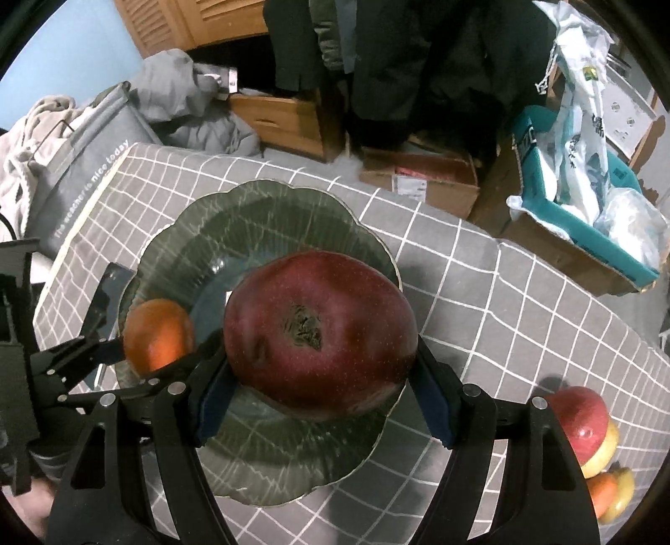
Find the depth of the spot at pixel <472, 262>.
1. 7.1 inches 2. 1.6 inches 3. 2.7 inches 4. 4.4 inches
1
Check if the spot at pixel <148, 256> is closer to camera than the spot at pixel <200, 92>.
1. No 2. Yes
2
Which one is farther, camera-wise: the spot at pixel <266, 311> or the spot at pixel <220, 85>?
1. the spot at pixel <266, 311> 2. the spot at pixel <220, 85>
2
